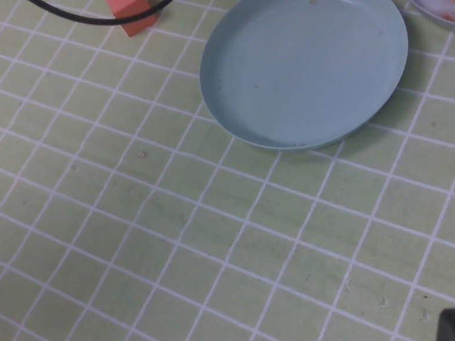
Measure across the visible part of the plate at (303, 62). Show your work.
True span ~ 18.1 cm
Edge pixels: (199, 74), (401, 74)
Span in pixels = 401 - 199 = 202 px
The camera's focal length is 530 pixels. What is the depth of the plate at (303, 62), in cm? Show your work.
Depth = focal length * true span / span in pixels = 530 * 18.1 / 202 = 47.5 cm
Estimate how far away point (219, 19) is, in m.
0.539
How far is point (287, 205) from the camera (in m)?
0.441
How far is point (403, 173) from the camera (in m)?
0.425
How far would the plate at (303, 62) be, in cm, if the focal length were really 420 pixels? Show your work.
Depth = focal length * true span / span in pixels = 420 * 18.1 / 202 = 37.6 cm
